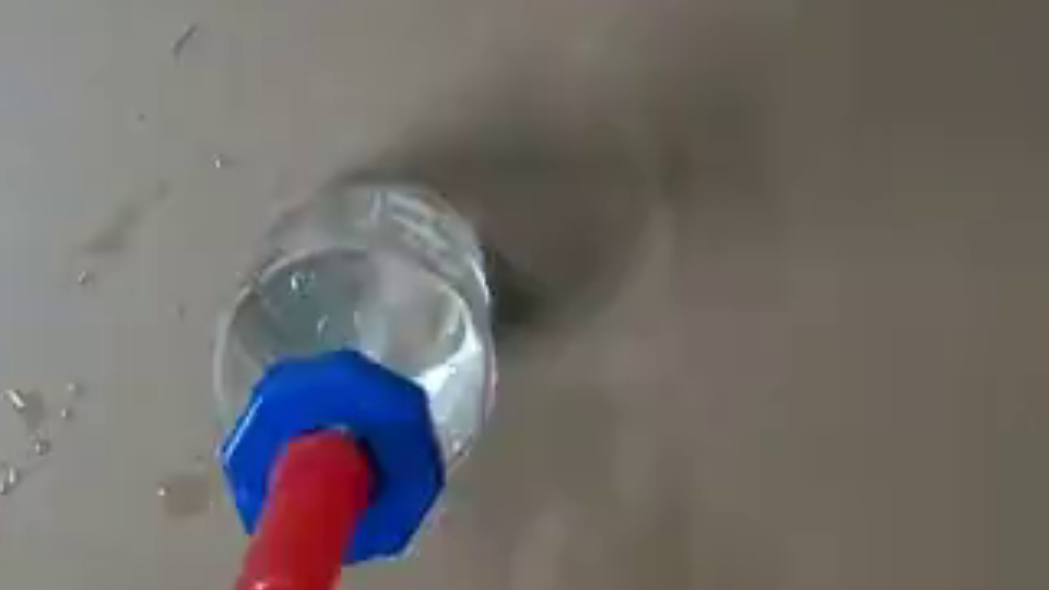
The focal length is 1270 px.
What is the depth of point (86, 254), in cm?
30.4
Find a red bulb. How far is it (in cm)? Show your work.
Pixel: (322, 483)
Edges: (261, 528), (343, 559)
Size in pixels = √((343 − 261)² + (559 − 528)²) = 88 px
Actual size ≈ 1.3 cm
Depth = focal length × actual size / size in pixels = 1270 × 1.3 / 88 = 18.8 cm
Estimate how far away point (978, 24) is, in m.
0.289
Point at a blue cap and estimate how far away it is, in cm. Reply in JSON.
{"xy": [342, 391], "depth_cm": 20.2}
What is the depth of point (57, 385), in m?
0.313
